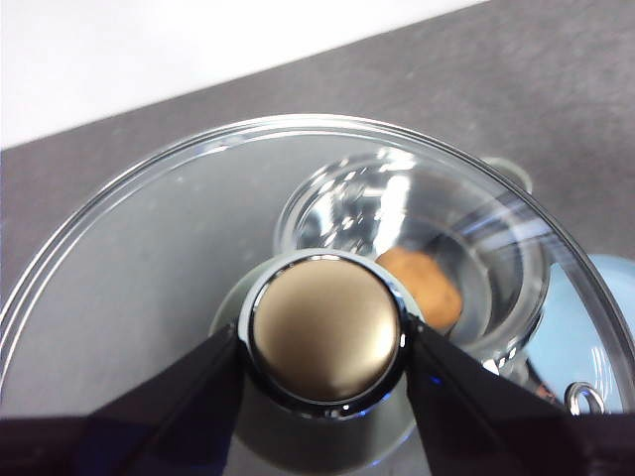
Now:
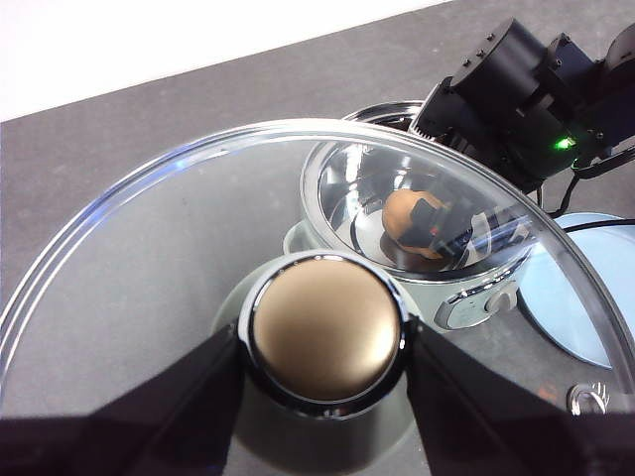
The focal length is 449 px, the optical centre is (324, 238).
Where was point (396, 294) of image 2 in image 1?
moved
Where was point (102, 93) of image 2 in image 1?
[50, 134]
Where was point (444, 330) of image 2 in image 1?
hidden
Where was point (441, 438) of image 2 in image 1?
on the gripper
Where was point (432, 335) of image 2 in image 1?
on the gripper
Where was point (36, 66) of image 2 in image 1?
out of view
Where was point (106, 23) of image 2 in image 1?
[48, 60]
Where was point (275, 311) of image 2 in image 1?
moved
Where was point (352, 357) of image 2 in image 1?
moved
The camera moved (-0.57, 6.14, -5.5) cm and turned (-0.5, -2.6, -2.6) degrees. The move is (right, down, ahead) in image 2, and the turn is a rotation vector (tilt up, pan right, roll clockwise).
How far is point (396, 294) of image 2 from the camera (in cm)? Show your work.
Match in image 1: it moved, so can't triangulate
Depth by eye ≈ 11.7 cm
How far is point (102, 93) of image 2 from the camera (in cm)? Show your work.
Match in image 1: (50, 134)
Lens distortion: small
With the camera's turn undone = (50, 134) rotated by (0.5, 2.6, 2.6) degrees = (82, 121)
Disparity in y = 121 − 93 = 28 px
Pixels from centre = 121 − 238 = -117 px
Depth = (focal length × move down − pixels from centre × move ahead) / disparity = (449 × 6.14 − (-117) × (-5.5)) / 28 = (2756.86 − 643.5) / 28 = 2113.36 / 28 = 75.5 cm
